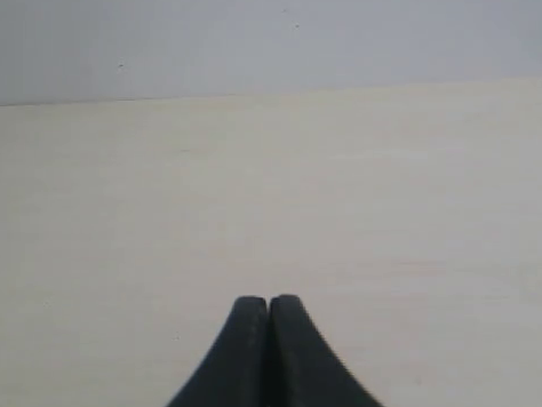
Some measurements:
Question: Looking at this photo, is point column 496, row 261 farther from the camera than point column 241, row 193? (Y/N)
Answer: N

Question: Looking at this photo, is point column 288, row 204 farther from the camera than point column 479, row 308? (Y/N)
Answer: Y

Question: Give me the depth of point column 399, row 193. Answer in centimetres.
Answer: 50.0

Question: How far is it from point column 516, row 180 over to point column 112, row 225? Answer in centimetres.
Answer: 35.8

Question: Point column 516, row 180 is how far from the camera? Answer in centimetres.
Answer: 51.5

Question: Point column 112, row 225 is how far from the camera? Answer in centimetres.
Answer: 46.7

